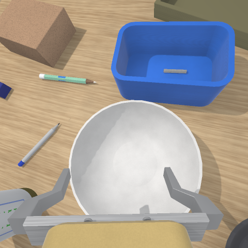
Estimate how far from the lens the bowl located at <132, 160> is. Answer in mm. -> 256 mm
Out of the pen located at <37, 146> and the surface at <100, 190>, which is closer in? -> the surface at <100, 190>
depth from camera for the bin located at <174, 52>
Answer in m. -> 0.289 m
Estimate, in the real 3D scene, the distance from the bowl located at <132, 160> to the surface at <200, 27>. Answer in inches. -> 8.5 in
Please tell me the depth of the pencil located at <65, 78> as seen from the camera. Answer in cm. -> 31.1 cm
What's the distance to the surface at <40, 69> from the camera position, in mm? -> 340 mm
